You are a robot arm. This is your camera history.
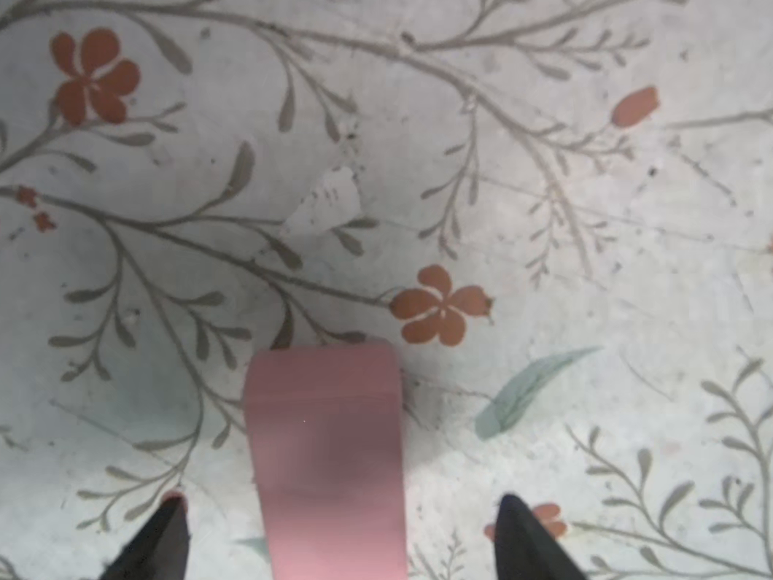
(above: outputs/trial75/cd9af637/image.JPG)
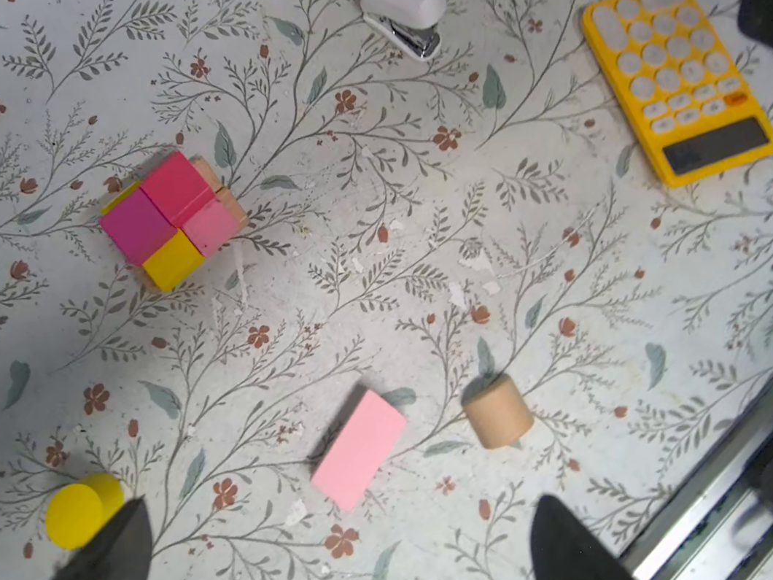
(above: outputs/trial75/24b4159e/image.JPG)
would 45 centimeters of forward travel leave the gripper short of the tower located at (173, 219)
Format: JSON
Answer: {"result": false}
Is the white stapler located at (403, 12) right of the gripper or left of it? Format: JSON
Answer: {"result": "right"}
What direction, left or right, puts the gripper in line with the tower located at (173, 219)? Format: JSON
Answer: {"result": "left"}
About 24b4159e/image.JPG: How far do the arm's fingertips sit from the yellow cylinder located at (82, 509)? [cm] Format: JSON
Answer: {"result_cm": 23.2}
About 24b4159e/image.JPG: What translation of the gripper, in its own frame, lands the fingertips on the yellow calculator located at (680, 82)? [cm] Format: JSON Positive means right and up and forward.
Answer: {"right_cm": 24.1, "up_cm": 2.9, "forward_cm": 28.8}
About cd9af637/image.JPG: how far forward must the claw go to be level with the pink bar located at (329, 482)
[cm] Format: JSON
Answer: {"result_cm": 0.5}
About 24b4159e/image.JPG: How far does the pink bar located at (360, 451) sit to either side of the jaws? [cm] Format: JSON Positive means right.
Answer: {"right_cm": 1.4}
